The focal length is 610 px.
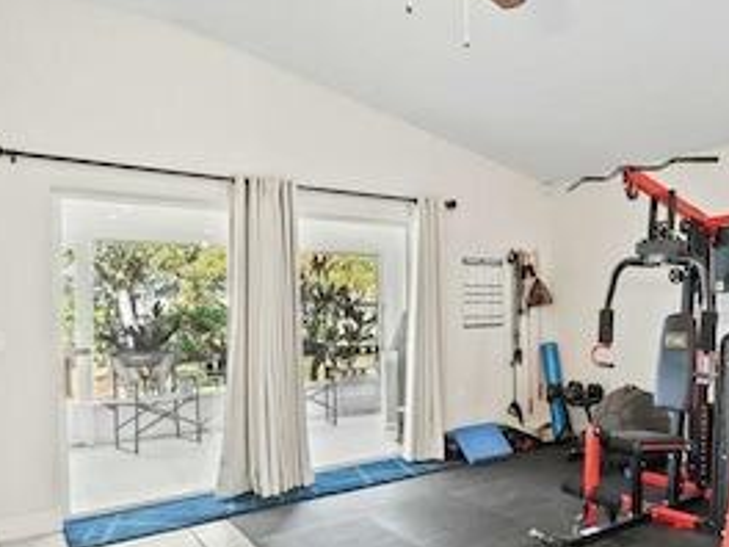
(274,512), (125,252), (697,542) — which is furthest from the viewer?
(125,252)

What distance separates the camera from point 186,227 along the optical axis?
5.26m

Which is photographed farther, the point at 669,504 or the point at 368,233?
the point at 368,233

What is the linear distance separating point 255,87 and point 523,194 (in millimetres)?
2628

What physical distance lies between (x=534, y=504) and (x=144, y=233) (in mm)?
3522

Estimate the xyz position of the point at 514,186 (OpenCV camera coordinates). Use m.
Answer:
(1.59, -0.86, 6.04)

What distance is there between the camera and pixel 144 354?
541cm

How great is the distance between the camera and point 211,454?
18.7 ft

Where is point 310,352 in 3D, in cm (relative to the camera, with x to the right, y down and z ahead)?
(-35, 73, 571)

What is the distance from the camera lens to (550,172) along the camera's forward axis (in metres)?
5.82

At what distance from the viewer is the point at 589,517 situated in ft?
11.2

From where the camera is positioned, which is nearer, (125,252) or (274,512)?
(274,512)

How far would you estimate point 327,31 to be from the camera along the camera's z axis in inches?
172

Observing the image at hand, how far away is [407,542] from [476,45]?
3.12 meters

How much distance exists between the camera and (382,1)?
3.84 m

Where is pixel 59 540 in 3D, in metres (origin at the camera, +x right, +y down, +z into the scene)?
(-1.69, 1.63, 4.20)

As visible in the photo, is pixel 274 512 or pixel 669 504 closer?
pixel 669 504

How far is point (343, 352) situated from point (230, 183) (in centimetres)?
185

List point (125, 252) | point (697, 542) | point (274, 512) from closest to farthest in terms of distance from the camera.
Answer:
point (697, 542)
point (274, 512)
point (125, 252)

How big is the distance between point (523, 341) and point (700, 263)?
322 centimetres

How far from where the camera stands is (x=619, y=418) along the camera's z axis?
4.15 metres

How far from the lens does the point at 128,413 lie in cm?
600

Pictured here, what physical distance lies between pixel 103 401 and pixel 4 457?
1.21 metres
